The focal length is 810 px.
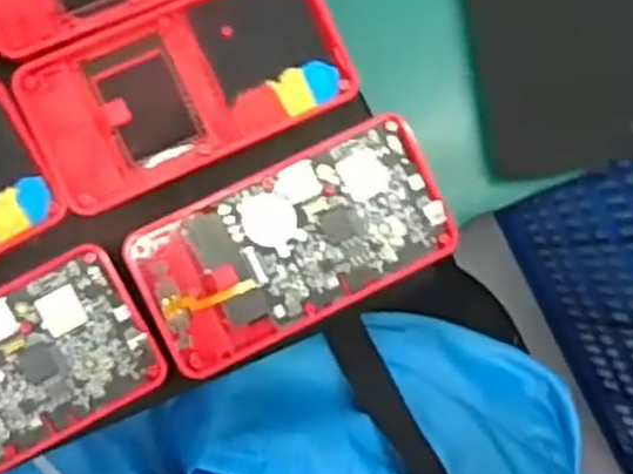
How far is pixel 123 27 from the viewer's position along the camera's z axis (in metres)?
0.31

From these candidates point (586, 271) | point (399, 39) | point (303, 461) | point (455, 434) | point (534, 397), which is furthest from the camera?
point (586, 271)

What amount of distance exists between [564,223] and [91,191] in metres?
0.77

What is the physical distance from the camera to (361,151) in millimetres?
324

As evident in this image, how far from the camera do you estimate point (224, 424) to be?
41.8cm

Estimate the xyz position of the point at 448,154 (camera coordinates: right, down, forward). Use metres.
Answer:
(0.059, -0.037, 0.369)

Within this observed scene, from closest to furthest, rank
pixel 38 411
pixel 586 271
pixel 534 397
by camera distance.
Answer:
pixel 38 411, pixel 534 397, pixel 586 271

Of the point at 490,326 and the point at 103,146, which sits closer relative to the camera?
the point at 103,146

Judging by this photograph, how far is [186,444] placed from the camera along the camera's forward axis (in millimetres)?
424

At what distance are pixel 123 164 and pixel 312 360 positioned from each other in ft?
0.65

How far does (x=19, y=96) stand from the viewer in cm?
30.0

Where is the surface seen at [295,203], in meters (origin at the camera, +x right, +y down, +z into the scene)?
(-0.008, -0.013, 0.319)

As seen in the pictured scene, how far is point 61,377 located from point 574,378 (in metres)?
0.98

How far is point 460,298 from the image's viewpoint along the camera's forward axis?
643 mm

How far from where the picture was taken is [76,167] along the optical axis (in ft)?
1.00

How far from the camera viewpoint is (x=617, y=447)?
3.741 ft

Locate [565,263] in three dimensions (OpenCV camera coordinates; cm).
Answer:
(31.6, 3.4, 104.1)

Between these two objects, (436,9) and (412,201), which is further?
(436,9)

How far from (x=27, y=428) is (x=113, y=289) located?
0.06m

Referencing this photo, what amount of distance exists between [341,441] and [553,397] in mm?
180

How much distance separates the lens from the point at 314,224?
0.32 m

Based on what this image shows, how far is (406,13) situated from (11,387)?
22.6 cm

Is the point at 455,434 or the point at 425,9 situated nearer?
the point at 425,9
